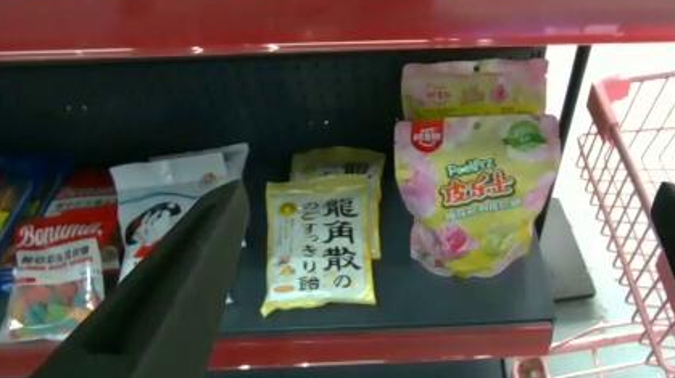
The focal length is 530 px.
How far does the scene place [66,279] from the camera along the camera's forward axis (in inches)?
25.48

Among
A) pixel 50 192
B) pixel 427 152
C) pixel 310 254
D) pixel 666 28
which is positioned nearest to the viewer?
pixel 666 28

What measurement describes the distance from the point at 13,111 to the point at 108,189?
0.563ft

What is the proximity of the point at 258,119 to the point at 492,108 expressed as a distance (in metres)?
0.329

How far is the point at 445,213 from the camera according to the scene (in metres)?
0.559

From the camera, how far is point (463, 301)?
602mm

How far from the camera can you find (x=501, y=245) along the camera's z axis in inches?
23.36

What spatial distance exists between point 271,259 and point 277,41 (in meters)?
0.386

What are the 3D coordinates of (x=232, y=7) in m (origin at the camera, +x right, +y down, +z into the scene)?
(-0.053, -0.094, 0.287)

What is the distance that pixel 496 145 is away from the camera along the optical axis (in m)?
0.525

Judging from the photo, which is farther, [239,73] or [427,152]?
[239,73]

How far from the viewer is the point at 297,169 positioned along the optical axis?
737 mm

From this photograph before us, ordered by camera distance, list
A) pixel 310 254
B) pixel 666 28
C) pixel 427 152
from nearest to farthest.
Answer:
pixel 666 28, pixel 427 152, pixel 310 254

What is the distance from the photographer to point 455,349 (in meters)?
0.588

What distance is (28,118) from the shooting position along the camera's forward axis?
0.780m

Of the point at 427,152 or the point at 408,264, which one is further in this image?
the point at 408,264

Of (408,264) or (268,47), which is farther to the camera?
(408,264)

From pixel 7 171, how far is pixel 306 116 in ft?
1.348

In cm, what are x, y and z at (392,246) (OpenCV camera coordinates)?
(7.0, 7.6, 66.7)

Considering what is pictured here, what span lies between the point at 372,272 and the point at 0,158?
21.44 inches

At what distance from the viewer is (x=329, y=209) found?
67.2 centimetres

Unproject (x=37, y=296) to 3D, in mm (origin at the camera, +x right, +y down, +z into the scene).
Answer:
(-343, 126, 647)

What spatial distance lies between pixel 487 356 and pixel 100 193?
0.535 meters
